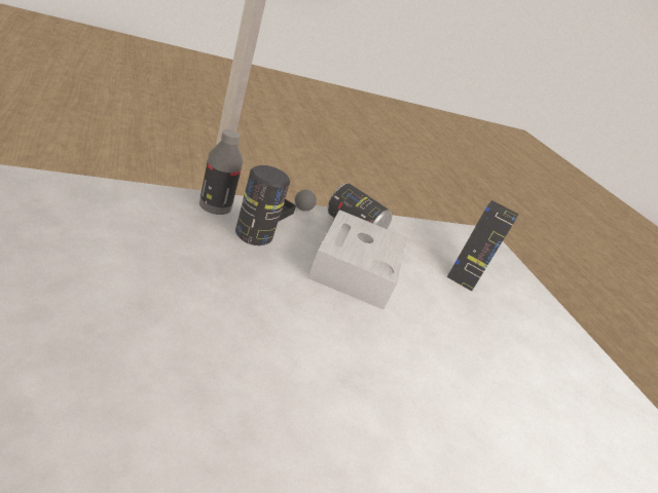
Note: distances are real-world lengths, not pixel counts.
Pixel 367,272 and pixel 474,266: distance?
About 10 inches.

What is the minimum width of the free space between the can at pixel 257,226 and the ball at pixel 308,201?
About 4 inches.

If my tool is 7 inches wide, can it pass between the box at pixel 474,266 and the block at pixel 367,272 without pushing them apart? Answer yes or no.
No.

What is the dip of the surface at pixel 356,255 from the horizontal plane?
About 0 deg.

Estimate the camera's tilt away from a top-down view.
About 58 deg.

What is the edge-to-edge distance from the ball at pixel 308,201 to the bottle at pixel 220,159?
About 5 inches.

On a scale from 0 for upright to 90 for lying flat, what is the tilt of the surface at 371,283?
About 0 deg.

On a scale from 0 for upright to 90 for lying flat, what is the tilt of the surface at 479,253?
About 0 deg.

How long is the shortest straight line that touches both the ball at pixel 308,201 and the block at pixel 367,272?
About 3 inches.

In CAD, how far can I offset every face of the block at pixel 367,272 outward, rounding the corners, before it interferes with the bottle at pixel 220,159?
About 7 inches.

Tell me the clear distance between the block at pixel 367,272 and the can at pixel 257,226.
About 3 inches.

